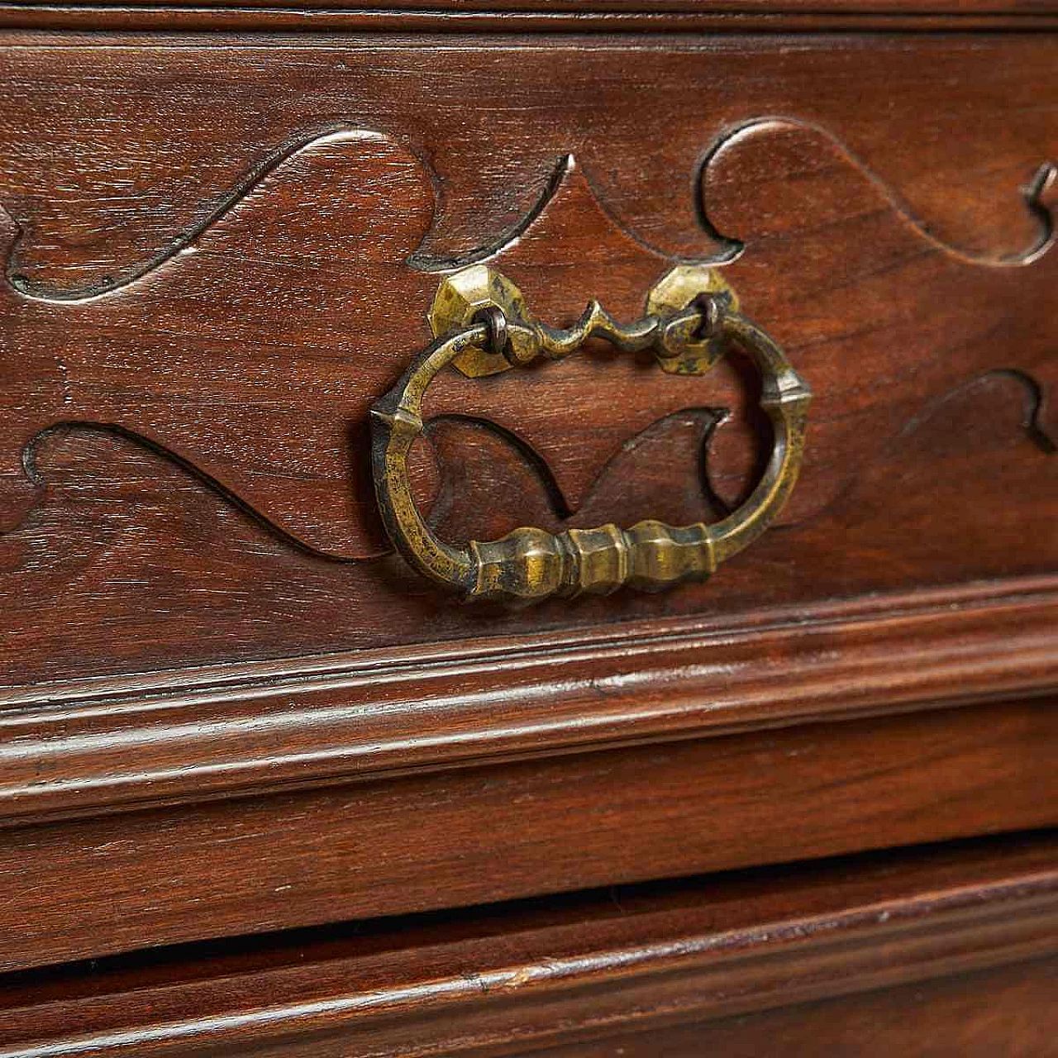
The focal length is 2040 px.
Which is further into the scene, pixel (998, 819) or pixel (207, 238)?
pixel (998, 819)
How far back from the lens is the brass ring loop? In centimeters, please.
44.6 centimetres
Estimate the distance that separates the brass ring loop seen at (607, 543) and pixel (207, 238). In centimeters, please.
10.8 centimetres
